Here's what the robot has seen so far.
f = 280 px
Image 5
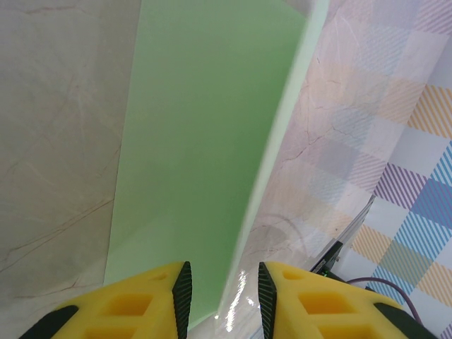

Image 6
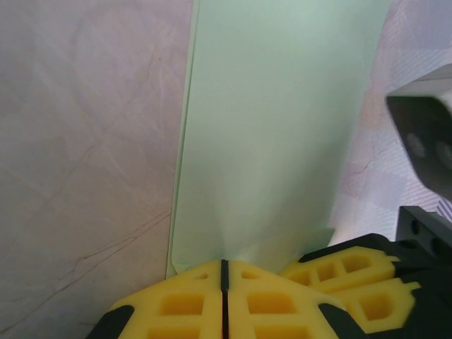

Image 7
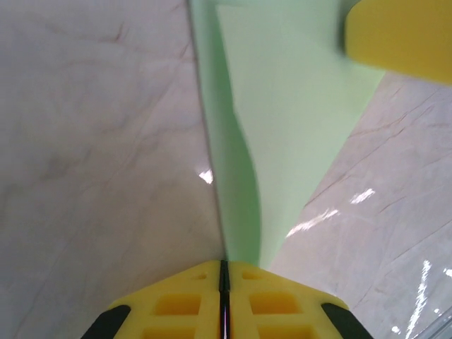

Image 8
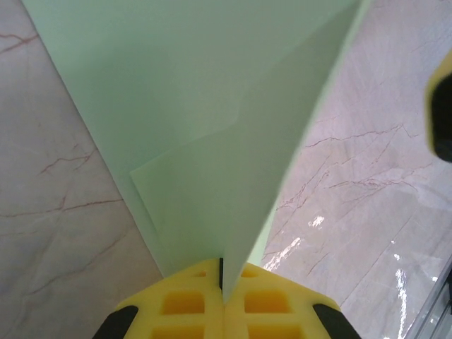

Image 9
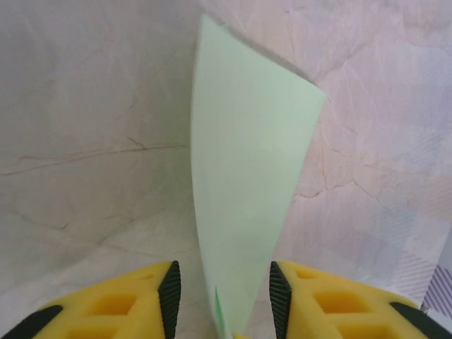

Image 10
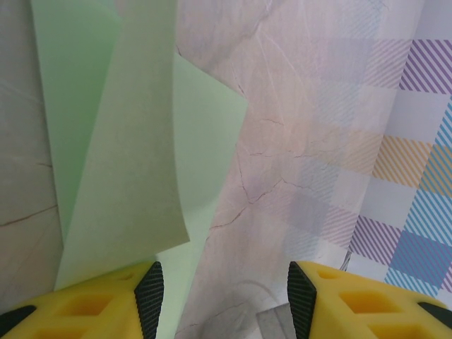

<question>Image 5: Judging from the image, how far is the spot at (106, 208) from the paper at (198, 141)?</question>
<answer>1.6 inches</answer>
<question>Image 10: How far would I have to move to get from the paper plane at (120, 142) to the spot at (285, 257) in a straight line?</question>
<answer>7.4 inches</answer>
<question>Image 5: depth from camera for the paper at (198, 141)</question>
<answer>4.2 inches</answer>
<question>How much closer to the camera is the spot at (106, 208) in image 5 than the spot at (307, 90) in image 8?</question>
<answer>1.4 inches</answer>
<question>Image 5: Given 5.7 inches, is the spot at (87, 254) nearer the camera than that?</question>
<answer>yes</answer>
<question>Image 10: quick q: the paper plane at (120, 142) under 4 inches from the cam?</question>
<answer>yes</answer>
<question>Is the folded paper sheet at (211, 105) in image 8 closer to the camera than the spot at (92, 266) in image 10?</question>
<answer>no</answer>
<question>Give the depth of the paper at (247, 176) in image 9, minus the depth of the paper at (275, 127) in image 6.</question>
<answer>2.0 inches</answer>
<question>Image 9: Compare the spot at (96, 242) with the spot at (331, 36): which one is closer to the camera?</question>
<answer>the spot at (96, 242)</answer>
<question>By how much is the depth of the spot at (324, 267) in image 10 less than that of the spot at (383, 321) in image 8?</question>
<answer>4.3 inches</answer>
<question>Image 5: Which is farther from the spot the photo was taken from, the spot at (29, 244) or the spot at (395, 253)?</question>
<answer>the spot at (395, 253)</answer>
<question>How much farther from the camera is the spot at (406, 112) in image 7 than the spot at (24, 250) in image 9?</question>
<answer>0.8 inches</answer>
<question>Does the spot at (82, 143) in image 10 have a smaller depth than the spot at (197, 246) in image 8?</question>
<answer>yes</answer>
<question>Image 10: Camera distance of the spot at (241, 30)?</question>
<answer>3.9 inches</answer>
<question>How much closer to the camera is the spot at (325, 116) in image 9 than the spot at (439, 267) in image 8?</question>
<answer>3.1 inches</answer>
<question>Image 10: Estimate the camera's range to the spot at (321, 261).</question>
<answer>14.0 inches</answer>
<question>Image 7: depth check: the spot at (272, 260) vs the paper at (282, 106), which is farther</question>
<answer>the spot at (272, 260)</answer>
